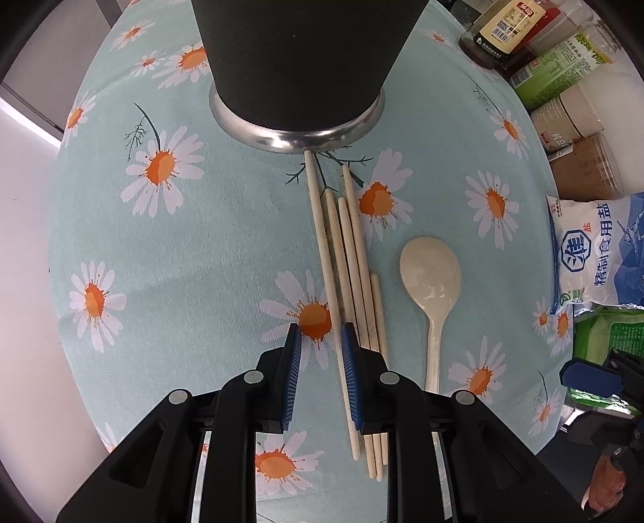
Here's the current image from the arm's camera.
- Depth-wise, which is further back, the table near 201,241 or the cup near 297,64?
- The table.
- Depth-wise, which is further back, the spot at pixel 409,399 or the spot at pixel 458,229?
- The spot at pixel 458,229.
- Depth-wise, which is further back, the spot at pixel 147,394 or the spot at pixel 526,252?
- The spot at pixel 526,252.
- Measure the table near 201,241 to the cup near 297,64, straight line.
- Straight line: 10.1cm.
